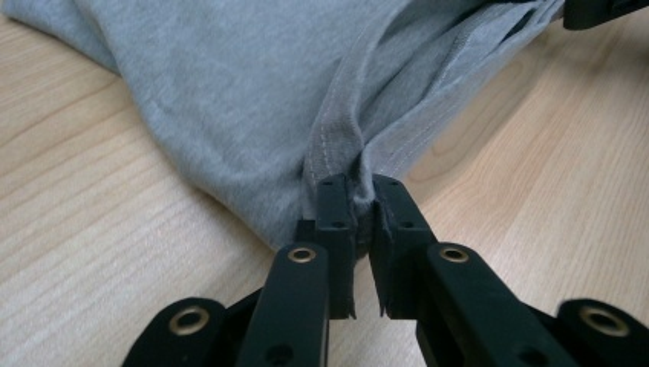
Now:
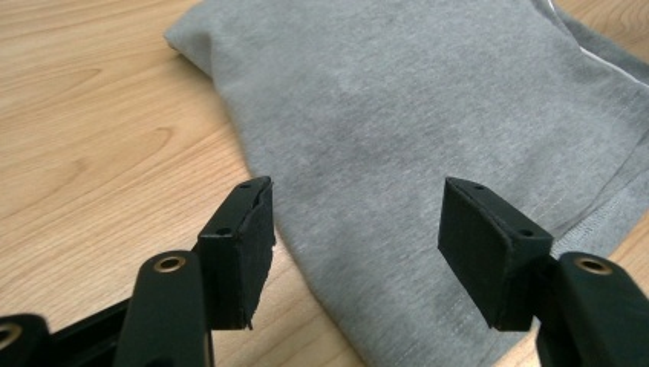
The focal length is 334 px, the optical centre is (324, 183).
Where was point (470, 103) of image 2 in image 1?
out of view
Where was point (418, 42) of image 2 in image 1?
out of view
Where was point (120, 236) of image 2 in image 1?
out of view
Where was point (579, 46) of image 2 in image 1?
out of view
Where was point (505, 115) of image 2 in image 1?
out of view
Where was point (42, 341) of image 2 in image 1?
on the gripper
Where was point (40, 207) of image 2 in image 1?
out of view
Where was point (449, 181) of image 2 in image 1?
on the gripper
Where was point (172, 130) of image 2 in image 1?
out of view
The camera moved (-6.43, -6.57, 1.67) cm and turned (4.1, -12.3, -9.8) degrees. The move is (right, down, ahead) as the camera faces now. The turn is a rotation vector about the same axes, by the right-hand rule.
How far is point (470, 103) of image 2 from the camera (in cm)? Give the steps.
In image 1: out of view, so can't triangulate
Estimated depth ≈ 17.1 cm
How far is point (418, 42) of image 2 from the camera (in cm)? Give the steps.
In image 1: out of view, so can't triangulate
Estimated depth ≈ 17.0 cm
